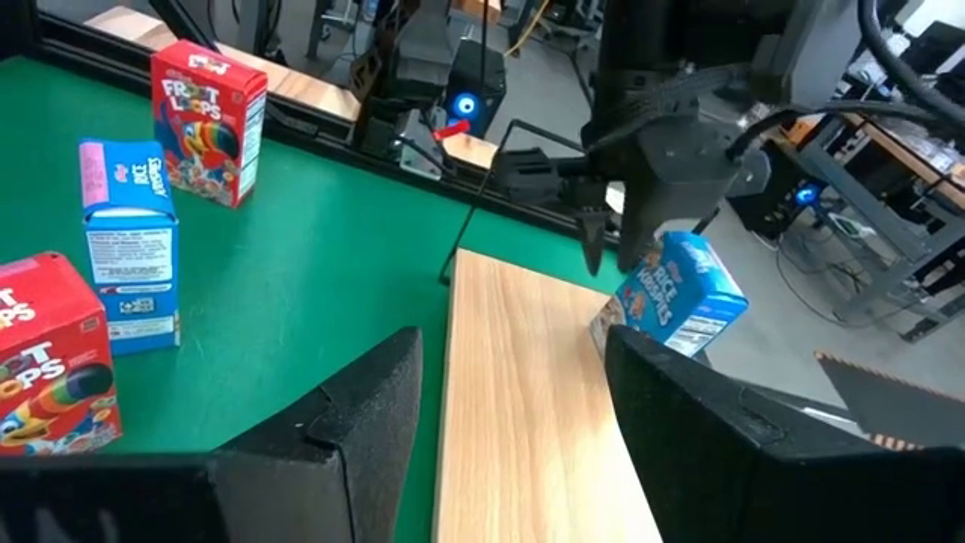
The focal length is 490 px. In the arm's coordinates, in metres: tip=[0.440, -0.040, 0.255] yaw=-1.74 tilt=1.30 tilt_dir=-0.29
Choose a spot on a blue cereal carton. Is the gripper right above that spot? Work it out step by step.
Blue cereal carton: at (680, 294)
Where the gripper would land: below the picture
Gap right in the picture ≈ 0.183 m
Gap up in the picture ≈ 0.197 m
Picture right, in the arm's axes = (cos(yaw), sin(yaw)) = (cos(-1.74), sin(-1.74)) = (-0.168, -0.986)
Picture up, in the arm's axes = (-sin(yaw), cos(yaw)) = (0.986, -0.168)
Move = gap right × picture right + gap up × picture up = 0.183 × (-0.168, -0.986) + 0.197 × (0.986, -0.168) = (0.163, -0.214) m
Goal = tip + move = (0.440, -0.040) + (0.163, -0.214) = (0.603, -0.254) m
Distance to move = √(0.163² + (-0.214)²) = 0.269 m
Lined up (within 0.02 m)? 0.269 ≥ 0.02, so no
